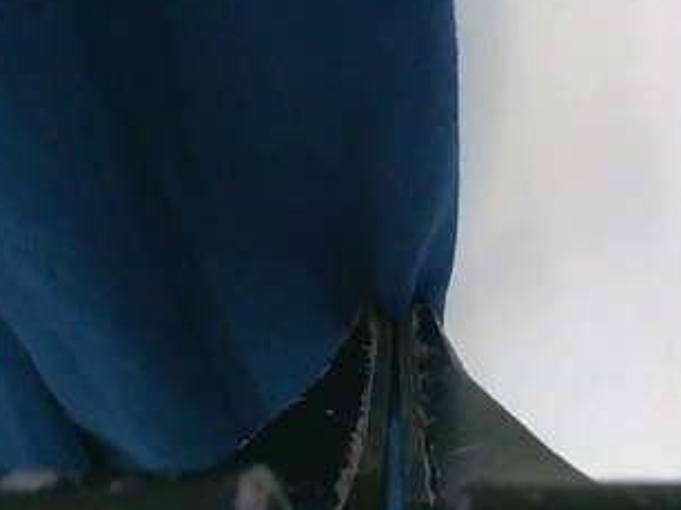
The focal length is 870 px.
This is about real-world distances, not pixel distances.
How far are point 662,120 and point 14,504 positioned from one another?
0.124m

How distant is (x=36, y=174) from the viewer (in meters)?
0.124

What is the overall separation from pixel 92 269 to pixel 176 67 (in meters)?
0.033

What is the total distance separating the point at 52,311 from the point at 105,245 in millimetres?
14

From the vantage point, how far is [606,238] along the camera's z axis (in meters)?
0.147

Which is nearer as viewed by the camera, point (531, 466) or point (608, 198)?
point (531, 466)

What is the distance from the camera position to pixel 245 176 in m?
0.136

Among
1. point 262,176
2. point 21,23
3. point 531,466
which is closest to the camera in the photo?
point 531,466

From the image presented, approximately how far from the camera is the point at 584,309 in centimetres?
15.5

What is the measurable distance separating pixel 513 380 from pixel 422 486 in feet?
0.316

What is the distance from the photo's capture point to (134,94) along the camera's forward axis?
0.417 feet

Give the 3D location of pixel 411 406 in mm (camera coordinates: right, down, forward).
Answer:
(8, 16, 95)

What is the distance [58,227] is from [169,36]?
0.032m

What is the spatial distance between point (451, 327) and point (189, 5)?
0.074 m

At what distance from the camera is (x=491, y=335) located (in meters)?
0.159

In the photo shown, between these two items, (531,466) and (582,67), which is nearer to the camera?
(531,466)

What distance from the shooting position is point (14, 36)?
11.6 centimetres

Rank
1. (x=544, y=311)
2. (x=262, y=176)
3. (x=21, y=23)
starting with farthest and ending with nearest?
(x=544, y=311), (x=262, y=176), (x=21, y=23)

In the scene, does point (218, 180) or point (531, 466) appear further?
point (218, 180)

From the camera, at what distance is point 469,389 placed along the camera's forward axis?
100 millimetres

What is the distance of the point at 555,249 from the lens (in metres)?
0.149

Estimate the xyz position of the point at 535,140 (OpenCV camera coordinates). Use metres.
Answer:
(0.032, -0.019, 0.138)

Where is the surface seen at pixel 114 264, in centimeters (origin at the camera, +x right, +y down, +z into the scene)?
(-3.5, 0.1, 13.4)
